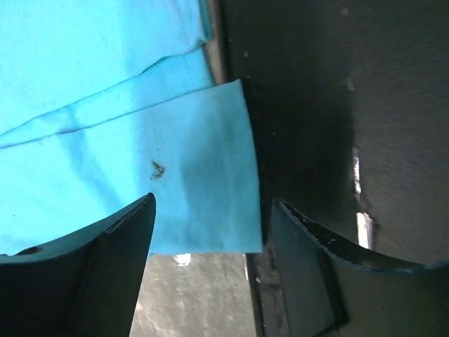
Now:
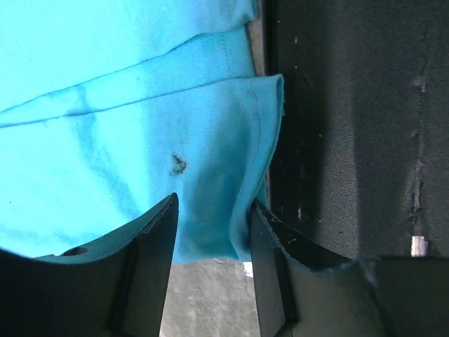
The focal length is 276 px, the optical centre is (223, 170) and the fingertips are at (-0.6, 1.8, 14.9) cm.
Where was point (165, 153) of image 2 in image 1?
[145, 160]
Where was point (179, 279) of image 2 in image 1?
[167, 273]
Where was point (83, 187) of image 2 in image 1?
[76, 195]
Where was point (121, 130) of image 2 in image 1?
[106, 143]
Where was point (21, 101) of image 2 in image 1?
[18, 124]
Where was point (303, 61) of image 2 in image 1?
[254, 71]
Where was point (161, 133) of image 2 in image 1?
[140, 143]
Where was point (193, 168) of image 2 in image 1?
[172, 171]
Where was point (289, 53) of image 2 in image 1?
[242, 65]
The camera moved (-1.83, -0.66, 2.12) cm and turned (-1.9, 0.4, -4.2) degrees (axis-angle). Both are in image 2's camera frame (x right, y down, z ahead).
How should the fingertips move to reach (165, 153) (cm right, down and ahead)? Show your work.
Match in image 1: (145, 160)
Lens distortion: small
Without the rotation = (145, 160) rotated by (1.9, -0.4, 4.2) degrees = (144, 145)
Parallax in x = 144 - 165 = -21 px
Pixels from centre = 144 - 223 = -79 px
Depth = (focal length * move right - pixels from centre * move ahead) / parallax = (276 * (-1.83) - (-79) * 2.12) / (-21) = (-505.08 - (-167.48)) / (-21) = -337.6 / (-21) = 16.1 cm
Right of the camera = (x - centre x) * depth / focal length = (165 - 223) * 16.1 / 276 = -3.4 cm
Down from the camera = (y - centre y) * depth / focal length = (153 - 170) * 16.1 / 276 = -1.0 cm
Offset = (right, down, depth) - fingertips = (-3.4, -1.0, 16.1) - (-0.6, 1.8, 14.9) = (-2.8, -2.8, 1.2) cm
If I closed now, would that point be between the fingertips? no
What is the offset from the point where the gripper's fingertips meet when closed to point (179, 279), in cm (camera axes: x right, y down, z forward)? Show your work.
Match in image 1: (167, 273)
Lens distortion: small
Without the rotation = (167, 273) rotated by (1.9, -0.4, 4.2) degrees = (159, 258)
Parallax in y = 258 - 279 = -21 px
Pixels from centre = 258 - 170 = 88 px
Depth = (focal length * move down - pixels from centre * move ahead) / parallax = (276 * (-0.66) - 88 * 2.12) / (-21) = (-182.16 - 186.56) / (-21) = -368.72 / (-21) = 17.6 cm
Right of the camera = (x - centre x) * depth / focal length = (179 - 223) * 17.6 / 276 = -2.8 cm
Down from the camera = (y - centre y) * depth / focal length = (279 - 170) * 17.6 / 276 = 7.0 cm
Offset = (right, down, depth) - fingertips = (-2.8, 7.0, 17.6) - (-0.6, 1.8, 14.9) = (-2.2, 5.2, 2.7) cm
If I closed now, would that point be between the fingertips? no
